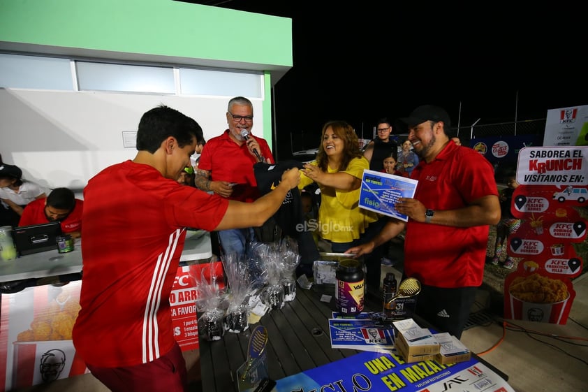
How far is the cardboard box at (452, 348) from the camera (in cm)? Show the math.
Edges: (436, 357), (470, 357)
Physical span ~ 14.3 cm
Span in the image = 470 - 436 = 34 px
Focal length ~ 270 px
Distance from the camera = focal length * physical span / span in the image = 270 * 14.3 / 34 = 113.6 cm
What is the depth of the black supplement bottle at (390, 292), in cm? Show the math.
Edges: (390, 272), (387, 318)
Physical span ~ 24.2 cm
Span in the image = sqrt((390 - 387)**2 + (318 - 272)**2) = 46 px
Distance from the camera = focal length * physical span / span in the image = 270 * 24.2 / 46 = 142.0 cm
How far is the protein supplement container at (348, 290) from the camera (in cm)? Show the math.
Edges: (349, 258), (349, 315)
Physical span ~ 30.3 cm
Span in the image = 315 - 258 = 57 px
Distance from the camera = focal length * physical span / span in the image = 270 * 30.3 / 57 = 143.5 cm
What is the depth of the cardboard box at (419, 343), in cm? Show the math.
Edges: (395, 344), (439, 344)
Physical span ~ 18.5 cm
Span in the image = 439 - 395 = 44 px
Distance from the camera = focal length * physical span / span in the image = 270 * 18.5 / 44 = 113.5 cm
